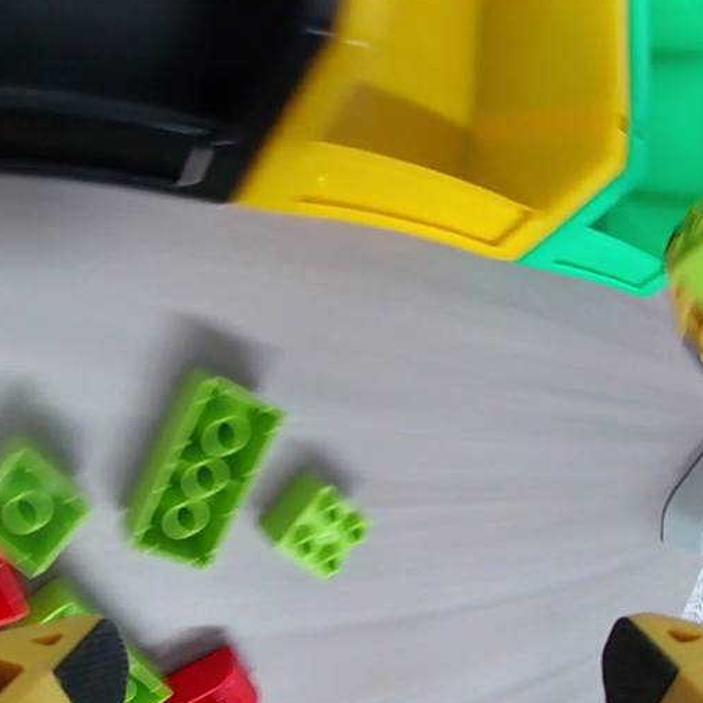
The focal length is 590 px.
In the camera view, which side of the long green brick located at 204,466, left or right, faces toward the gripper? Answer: Right
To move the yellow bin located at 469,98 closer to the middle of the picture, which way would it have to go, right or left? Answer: Left
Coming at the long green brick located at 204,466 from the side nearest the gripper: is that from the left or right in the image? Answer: Right
